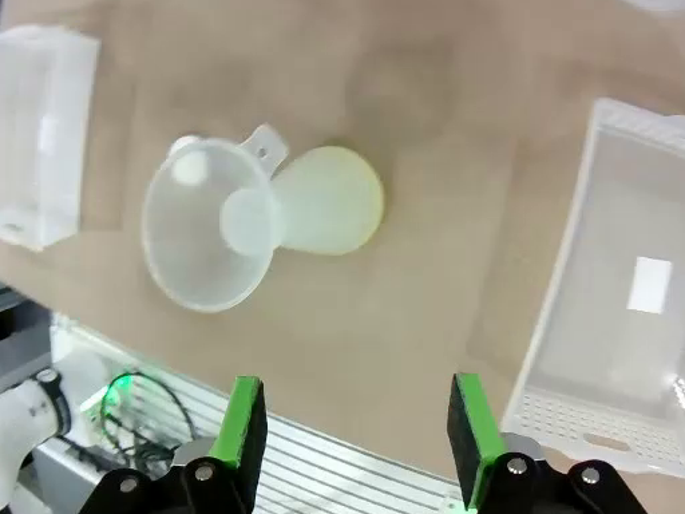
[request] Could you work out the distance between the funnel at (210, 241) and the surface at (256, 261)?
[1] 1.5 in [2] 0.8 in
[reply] 1
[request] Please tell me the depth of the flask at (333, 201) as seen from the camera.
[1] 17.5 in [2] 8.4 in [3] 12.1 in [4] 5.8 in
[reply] 1
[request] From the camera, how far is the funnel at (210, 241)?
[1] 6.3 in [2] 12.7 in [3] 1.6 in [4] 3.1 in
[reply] 2
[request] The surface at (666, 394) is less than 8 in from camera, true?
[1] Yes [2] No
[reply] 2
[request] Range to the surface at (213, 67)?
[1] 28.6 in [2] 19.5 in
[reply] 2
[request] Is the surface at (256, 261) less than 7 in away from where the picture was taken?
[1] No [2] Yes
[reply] 1
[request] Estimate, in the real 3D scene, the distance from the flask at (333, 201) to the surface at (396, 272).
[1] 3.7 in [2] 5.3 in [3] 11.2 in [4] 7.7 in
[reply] 1
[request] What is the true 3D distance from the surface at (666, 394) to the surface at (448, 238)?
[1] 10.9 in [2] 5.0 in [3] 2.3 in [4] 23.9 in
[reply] 1
